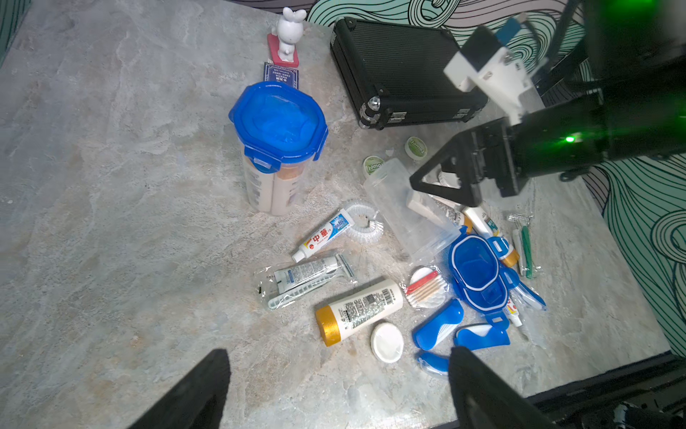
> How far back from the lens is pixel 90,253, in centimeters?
That's 27.0 cm.
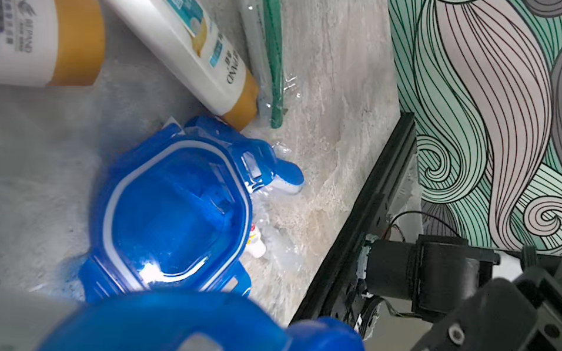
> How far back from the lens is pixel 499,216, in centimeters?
That's 69.0 cm.
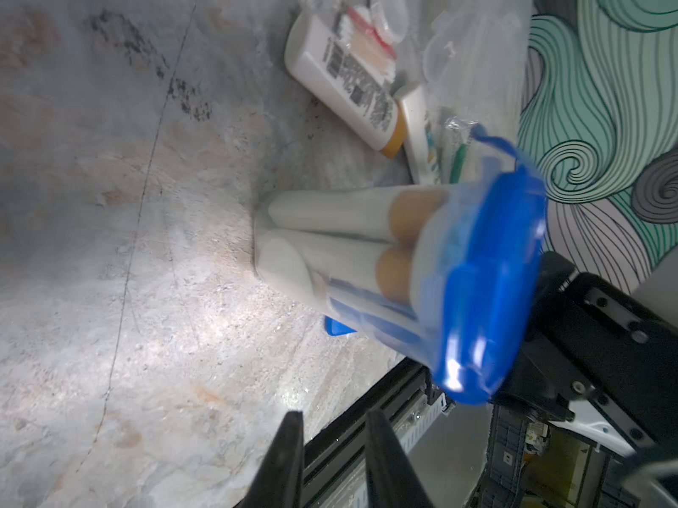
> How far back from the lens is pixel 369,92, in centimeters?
That's 21.1 cm.
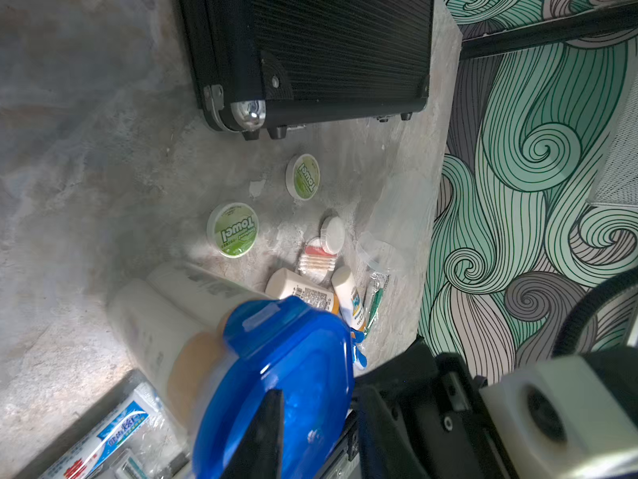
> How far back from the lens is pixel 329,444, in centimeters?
That's 13.5 cm.
